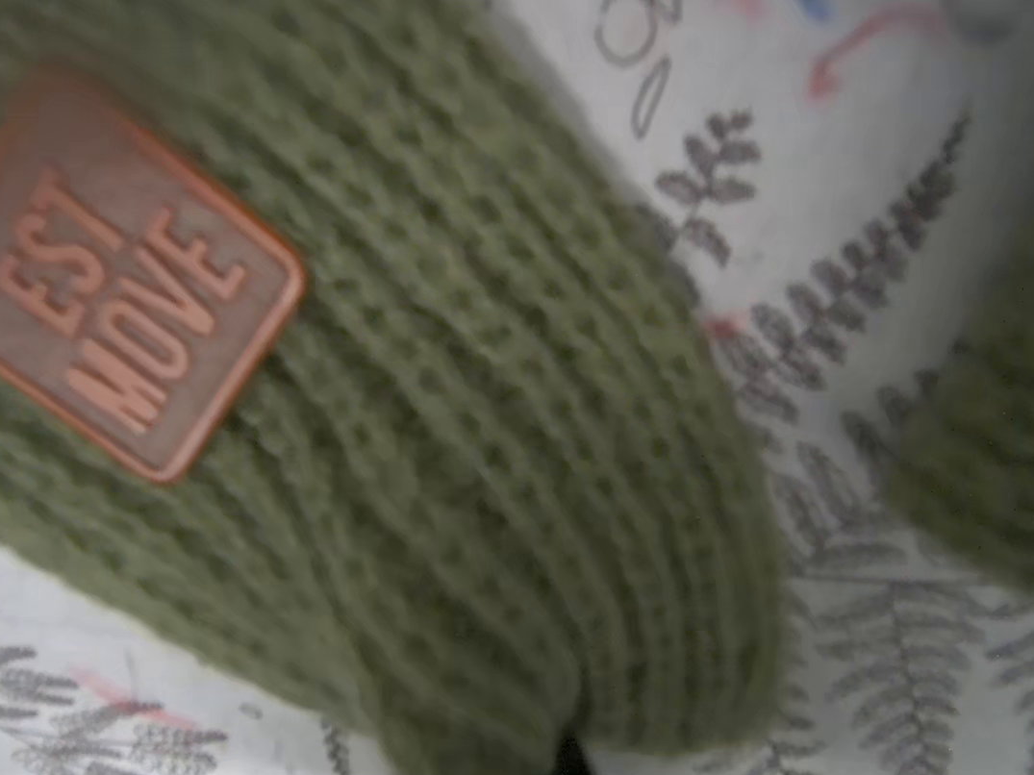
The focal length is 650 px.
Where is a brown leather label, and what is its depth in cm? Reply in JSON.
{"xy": [112, 282], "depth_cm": 6.2}
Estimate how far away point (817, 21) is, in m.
0.062
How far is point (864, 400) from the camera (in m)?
0.076
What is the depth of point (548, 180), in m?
0.067
